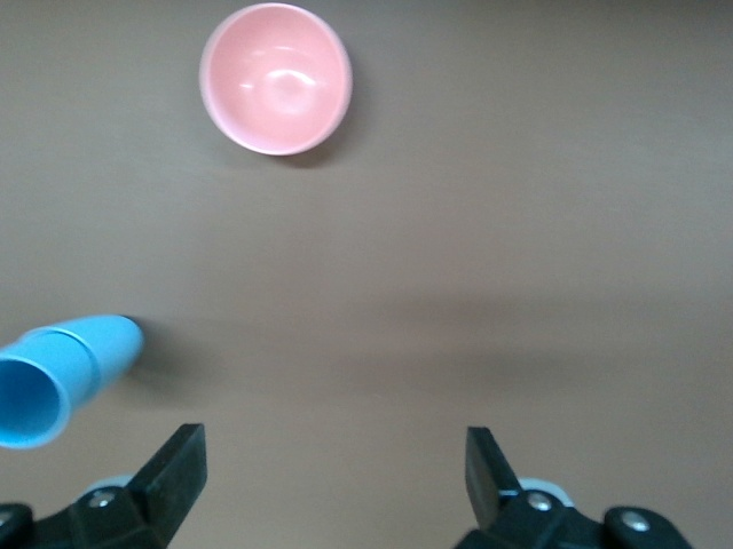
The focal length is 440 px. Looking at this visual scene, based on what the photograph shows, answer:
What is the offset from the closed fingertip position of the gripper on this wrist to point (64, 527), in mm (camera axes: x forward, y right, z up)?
(-65, -58, 3)

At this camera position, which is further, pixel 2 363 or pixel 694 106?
pixel 694 106

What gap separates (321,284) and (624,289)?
0.342 metres

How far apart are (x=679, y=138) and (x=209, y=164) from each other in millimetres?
508

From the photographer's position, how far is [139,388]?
506mm

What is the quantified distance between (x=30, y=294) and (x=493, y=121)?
0.543 m

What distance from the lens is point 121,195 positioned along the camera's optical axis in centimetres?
47.6

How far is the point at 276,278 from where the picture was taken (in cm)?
49.1

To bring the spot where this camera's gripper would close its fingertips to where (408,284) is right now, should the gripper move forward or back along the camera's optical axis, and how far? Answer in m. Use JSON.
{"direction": "forward", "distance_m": 0.329}

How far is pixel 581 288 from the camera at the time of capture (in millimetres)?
496

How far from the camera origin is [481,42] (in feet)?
1.503

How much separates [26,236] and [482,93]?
1.697ft

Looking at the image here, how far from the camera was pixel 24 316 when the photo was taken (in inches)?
19.42

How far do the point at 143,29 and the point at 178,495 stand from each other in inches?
19.16

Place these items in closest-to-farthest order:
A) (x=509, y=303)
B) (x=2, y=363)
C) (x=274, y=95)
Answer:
(x=2, y=363) → (x=274, y=95) → (x=509, y=303)

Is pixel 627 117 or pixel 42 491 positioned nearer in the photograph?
pixel 627 117

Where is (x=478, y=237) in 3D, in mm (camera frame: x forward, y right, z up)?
(487, 119, 43)

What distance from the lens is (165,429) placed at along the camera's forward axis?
20.24 inches

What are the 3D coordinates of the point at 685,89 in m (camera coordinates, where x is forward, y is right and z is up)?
(0.467, 0.337, 0.199)

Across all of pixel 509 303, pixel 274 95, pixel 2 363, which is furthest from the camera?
pixel 509 303

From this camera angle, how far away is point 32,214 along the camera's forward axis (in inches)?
18.81

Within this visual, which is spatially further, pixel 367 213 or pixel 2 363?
pixel 367 213

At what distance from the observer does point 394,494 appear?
53.0cm

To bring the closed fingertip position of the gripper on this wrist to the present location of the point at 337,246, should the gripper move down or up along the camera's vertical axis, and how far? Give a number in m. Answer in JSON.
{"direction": "up", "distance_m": 0.092}

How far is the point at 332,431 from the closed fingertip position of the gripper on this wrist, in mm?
375

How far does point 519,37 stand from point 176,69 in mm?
358

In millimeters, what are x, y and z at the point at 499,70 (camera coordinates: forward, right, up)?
(462, 137, 217)
